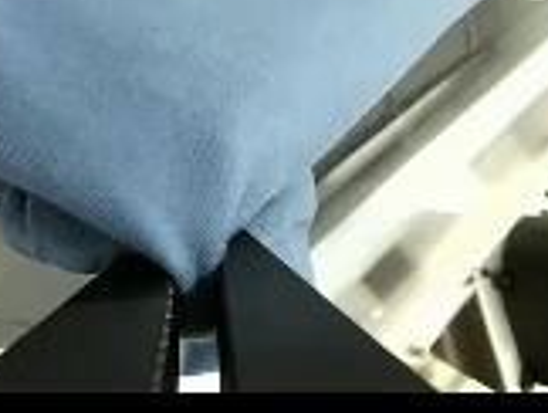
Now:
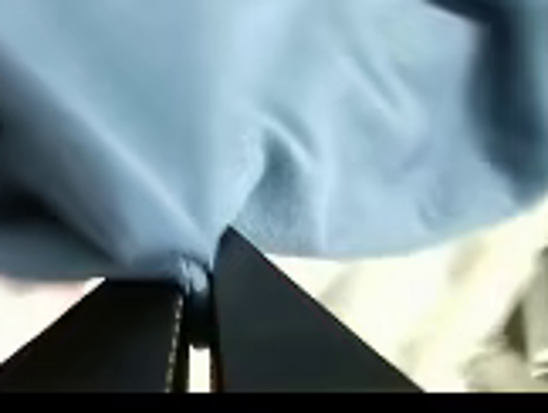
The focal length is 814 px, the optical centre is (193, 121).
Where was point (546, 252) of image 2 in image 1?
[486, 277]
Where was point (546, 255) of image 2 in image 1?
[488, 282]
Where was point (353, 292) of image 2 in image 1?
hidden
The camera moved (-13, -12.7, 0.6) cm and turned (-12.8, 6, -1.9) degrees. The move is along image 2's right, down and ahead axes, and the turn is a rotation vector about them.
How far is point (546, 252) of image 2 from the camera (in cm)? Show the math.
In image 1: (486, 277)
Lens distortion: small
With the camera's turn undone = (486, 277) rotated by (12.8, -6, 1.9) degrees = (386, 99)
Disparity in x = 386 - 546 = -160 px
Pixels from centre = 386 - 193 = 193 px
Depth = (focal length × move right - pixels from centre × move ahead) / disparity = (814 × (-13) - 193 × 0.6) / (-160) = (-10582 - 115.8) / (-160) = -10697.8 / (-160) = 66.9 cm
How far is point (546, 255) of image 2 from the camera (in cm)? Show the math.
In image 1: (488, 282)
Lens distortion: small
With the camera's turn undone = (488, 282) rotated by (12.8, -6, 1.9) degrees = (388, 104)
Disparity in x = 388 - 546 = -158 px
Pixels from centre = 388 - 193 = 195 px
Depth = (focal length × move right - pixels from centre × move ahead) / disparity = (814 × (-13) - 195 × 0.6) / (-158) = (-10582 - 117) / (-158) = -10699 / (-158) = 67.7 cm
